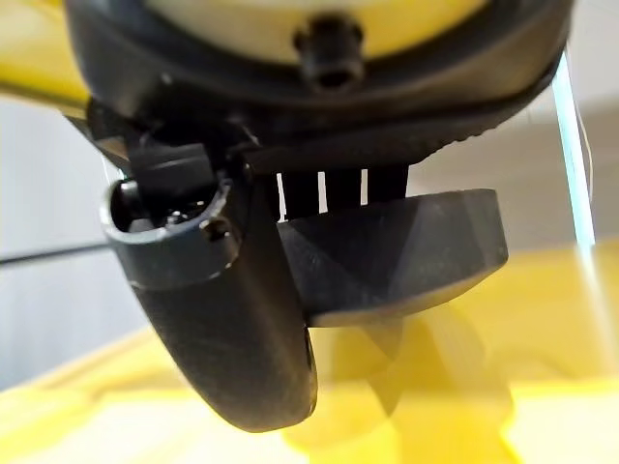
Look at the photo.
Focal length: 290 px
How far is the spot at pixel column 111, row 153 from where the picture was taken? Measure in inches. 2.6 inches or so.
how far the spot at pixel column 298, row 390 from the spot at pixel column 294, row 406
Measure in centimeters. approx 0.5 centimeters
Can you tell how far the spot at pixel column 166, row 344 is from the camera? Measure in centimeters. 6.3 centimeters or so.
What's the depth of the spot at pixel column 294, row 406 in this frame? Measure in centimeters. 7.8 centimeters from the camera.
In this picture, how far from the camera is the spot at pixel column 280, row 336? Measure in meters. Maybe 0.068 meters.
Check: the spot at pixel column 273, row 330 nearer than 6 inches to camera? Yes
